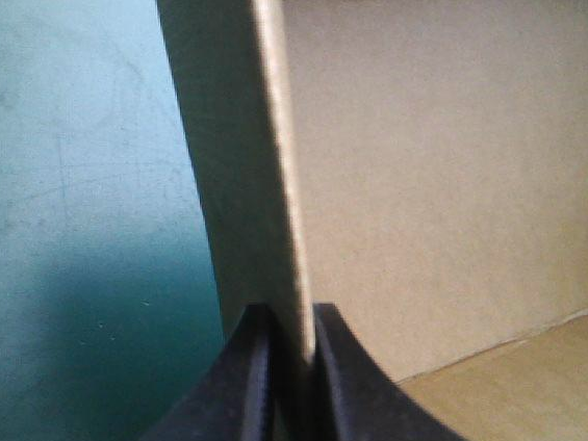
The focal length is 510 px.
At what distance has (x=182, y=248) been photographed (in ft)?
1.156

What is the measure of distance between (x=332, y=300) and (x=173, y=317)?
16.2cm

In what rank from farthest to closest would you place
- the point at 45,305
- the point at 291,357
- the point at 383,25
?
the point at 45,305 → the point at 383,25 → the point at 291,357

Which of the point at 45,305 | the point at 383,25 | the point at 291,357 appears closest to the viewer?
the point at 291,357

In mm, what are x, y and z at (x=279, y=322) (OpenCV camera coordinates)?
(-3, 22, 109)

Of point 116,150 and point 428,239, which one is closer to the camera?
point 428,239

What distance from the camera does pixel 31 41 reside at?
333 mm

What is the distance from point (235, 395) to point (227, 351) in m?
0.015

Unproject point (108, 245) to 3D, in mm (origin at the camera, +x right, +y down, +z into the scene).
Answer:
(-118, 16, 329)

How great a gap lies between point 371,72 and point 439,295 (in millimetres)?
100

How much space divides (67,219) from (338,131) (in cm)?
20.0

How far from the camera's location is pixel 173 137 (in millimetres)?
367

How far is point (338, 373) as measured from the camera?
0.282ft

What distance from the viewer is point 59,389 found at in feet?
0.975

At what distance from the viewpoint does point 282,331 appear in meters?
0.107

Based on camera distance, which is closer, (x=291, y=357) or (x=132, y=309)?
(x=291, y=357)

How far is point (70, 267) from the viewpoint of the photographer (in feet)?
1.031

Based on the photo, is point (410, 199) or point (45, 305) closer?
point (410, 199)

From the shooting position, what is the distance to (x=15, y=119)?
0.317 meters

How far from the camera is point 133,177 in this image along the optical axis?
0.346 m

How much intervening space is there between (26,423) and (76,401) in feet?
0.087

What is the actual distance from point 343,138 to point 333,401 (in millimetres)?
139

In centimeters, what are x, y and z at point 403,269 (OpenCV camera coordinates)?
(4.6, 2.1, 21.8)
